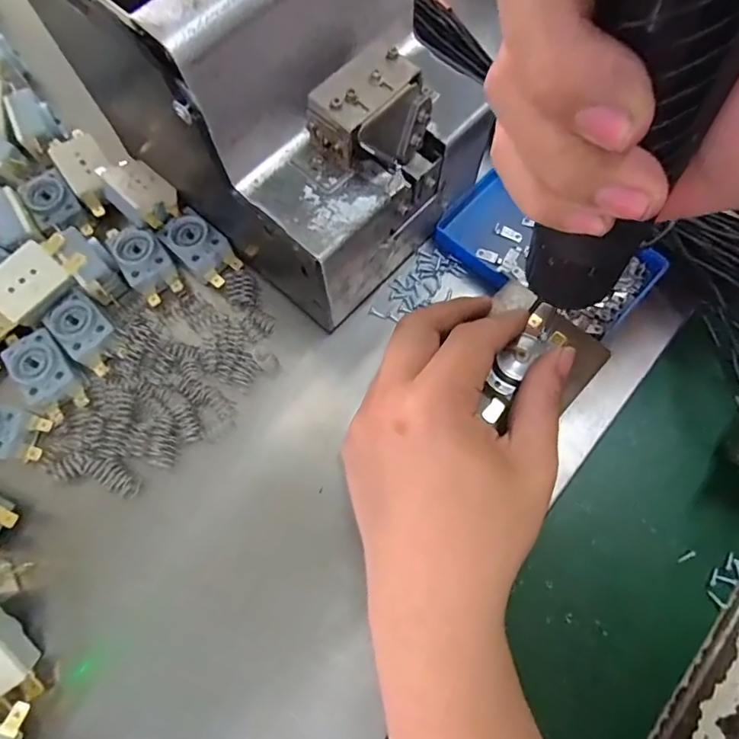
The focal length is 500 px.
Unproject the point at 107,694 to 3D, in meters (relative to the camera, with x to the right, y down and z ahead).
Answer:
(-0.130, 0.161, 0.246)

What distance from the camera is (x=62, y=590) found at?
262 mm

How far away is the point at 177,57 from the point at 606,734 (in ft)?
1.116

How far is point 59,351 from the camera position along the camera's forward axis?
0.263 metres

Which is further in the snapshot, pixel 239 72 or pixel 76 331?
pixel 76 331

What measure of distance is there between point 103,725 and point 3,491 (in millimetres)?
129

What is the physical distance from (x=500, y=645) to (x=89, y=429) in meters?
0.224

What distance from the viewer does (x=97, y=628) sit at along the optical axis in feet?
0.863

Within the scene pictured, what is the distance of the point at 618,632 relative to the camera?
0.835ft

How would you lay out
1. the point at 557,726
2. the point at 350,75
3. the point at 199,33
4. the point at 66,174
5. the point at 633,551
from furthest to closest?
the point at 66,174 > the point at 633,551 > the point at 557,726 > the point at 350,75 > the point at 199,33

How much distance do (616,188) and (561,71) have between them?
0.102 ft

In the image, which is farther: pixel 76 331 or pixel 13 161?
pixel 13 161

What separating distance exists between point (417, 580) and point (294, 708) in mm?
189

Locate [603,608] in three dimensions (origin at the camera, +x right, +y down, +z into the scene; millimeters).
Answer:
(121, 124, 257)

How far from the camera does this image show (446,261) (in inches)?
11.55

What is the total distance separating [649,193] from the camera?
11.5 cm

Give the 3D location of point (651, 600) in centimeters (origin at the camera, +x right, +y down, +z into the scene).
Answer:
(14.7, 12.0, 25.8)

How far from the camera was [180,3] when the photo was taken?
16.4 centimetres

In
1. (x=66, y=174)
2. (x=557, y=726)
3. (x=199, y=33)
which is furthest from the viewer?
(x=66, y=174)

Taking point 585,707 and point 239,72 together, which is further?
point 585,707

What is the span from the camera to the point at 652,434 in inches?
11.05

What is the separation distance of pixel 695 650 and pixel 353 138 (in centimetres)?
29.6

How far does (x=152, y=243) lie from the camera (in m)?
0.283
